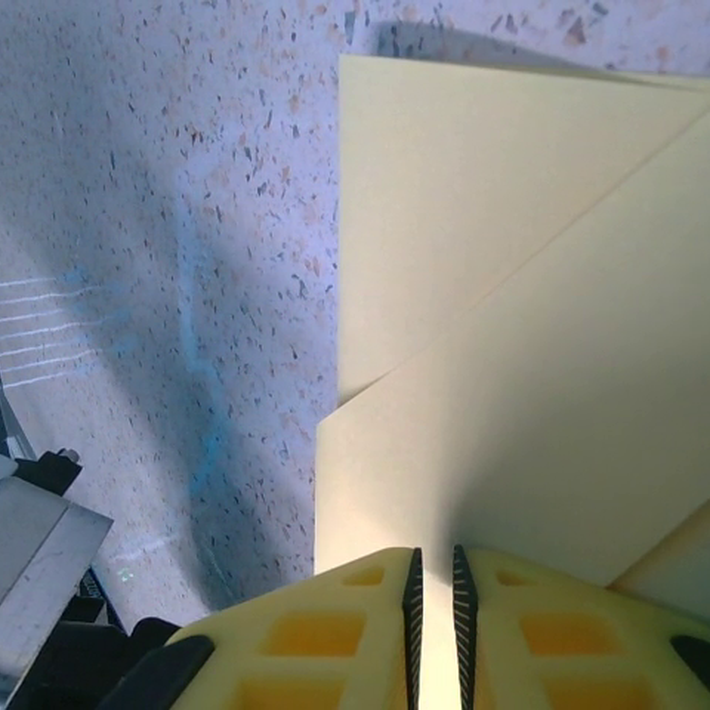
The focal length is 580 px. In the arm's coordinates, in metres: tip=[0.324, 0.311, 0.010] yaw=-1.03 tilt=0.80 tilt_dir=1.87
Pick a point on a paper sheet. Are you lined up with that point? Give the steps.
Paper sheet: at (673, 333)
Where the gripper would land if lowered straight down: (455, 565)
Gap right in the image: about 0.032 m
Gap up in the image: about 0.045 m
Image right, in the arm's axes = (cos(yaw), sin(yaw)) = (cos(-1.03), sin(-1.03)) = (0.515, -0.857)
Image up, in the arm's axes = (-sin(yaw), cos(yaw)) = (0.857, 0.515)
Move = gap right * image right + gap up * image up = 0.032 * (0.515, -0.857) + 0.045 * (0.857, 0.515) = (0.055, -0.004) m
Goal = tip + move = (0.324, 0.311) + (0.055, -0.004) = (0.379, 0.307) m
Distance to move = sqrt(0.055^2 + (-0.004)^2) = 0.055 m
Lined up (within 0.02 m)? 0.055 >= 0.02, so no
